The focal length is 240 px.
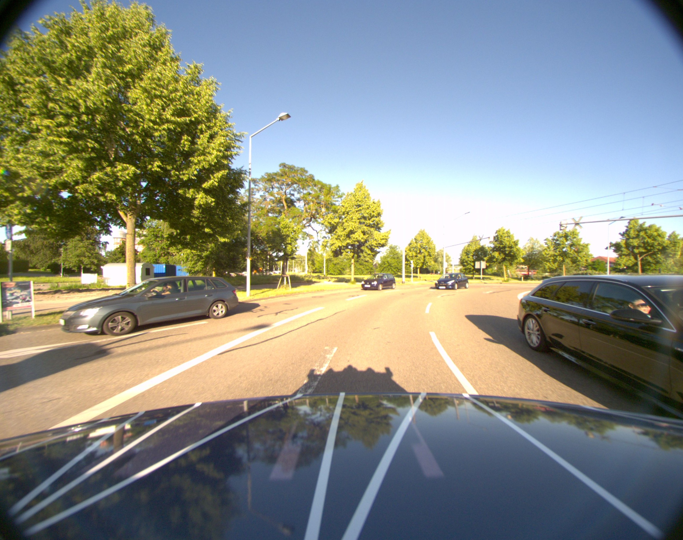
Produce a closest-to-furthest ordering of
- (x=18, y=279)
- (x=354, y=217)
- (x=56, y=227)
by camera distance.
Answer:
(x=56, y=227)
(x=354, y=217)
(x=18, y=279)

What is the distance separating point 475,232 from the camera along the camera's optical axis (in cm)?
4903

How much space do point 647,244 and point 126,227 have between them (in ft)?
205

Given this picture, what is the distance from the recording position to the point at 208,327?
7.41 metres

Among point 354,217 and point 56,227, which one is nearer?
point 56,227

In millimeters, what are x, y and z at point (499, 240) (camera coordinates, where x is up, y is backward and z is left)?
(5357, -40056, -26198)

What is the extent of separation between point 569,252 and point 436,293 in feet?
118

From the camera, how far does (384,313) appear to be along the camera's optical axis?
946 centimetres

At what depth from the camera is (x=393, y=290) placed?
2017cm

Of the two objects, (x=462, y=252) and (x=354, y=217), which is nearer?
(x=354, y=217)

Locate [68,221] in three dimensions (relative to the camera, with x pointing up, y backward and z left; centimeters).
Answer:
(209, -983, 1123)

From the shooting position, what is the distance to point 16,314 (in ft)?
24.3

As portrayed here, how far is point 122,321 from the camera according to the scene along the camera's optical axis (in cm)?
590

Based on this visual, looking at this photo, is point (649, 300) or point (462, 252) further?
point (462, 252)

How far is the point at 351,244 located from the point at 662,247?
1933 inches

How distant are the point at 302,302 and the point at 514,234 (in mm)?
41089

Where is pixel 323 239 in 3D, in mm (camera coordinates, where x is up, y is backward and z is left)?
(4279, -31288, 2550)

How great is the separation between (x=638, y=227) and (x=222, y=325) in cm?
5930

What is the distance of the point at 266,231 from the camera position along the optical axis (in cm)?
2633

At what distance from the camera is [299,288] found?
21545 mm

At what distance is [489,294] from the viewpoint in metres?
16.5

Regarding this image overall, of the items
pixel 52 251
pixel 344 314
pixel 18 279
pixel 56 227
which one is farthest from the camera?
pixel 52 251

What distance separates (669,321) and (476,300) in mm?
10771
